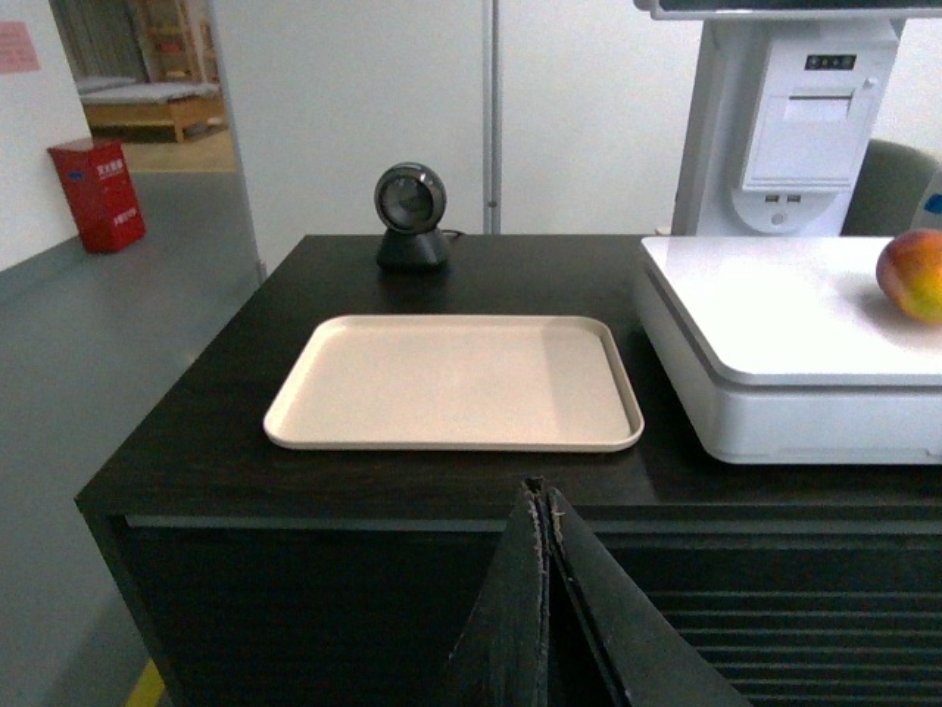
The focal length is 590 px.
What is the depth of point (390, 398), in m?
0.516
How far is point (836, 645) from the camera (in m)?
0.457
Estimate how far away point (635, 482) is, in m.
0.418
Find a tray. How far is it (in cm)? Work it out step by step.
Position in the image: (515, 383)
Edge pixels: (286, 381), (629, 384)
Apparent size = √((629 − 286)² + (384 − 381)²) = 343 px
Actual size ≈ 30.0 cm
Depth = focal length × actual size ÷ apparent size = 590 × 30.0 ÷ 343 = 51.6 cm
